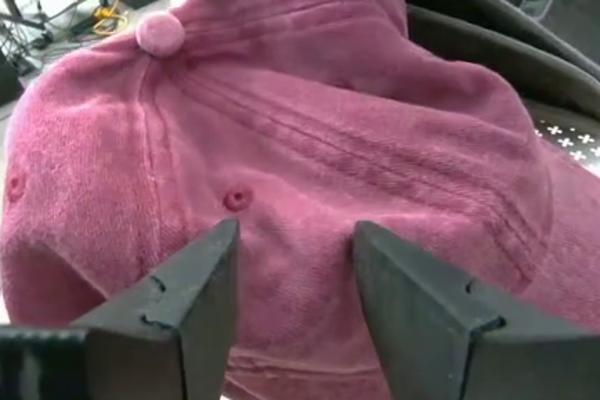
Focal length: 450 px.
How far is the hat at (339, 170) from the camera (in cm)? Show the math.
Real span ~ 15.5 cm
Edges: (0, 257), (531, 122)
Apparent span = sqrt((531 - 0)**2 + (257 - 122)**2) = 548 px
Distance = focal length * real span / apparent span = 450 * 15.5 / 548 = 12.7 cm
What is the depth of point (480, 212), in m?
0.120
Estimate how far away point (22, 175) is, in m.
0.119
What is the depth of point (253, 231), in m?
0.117
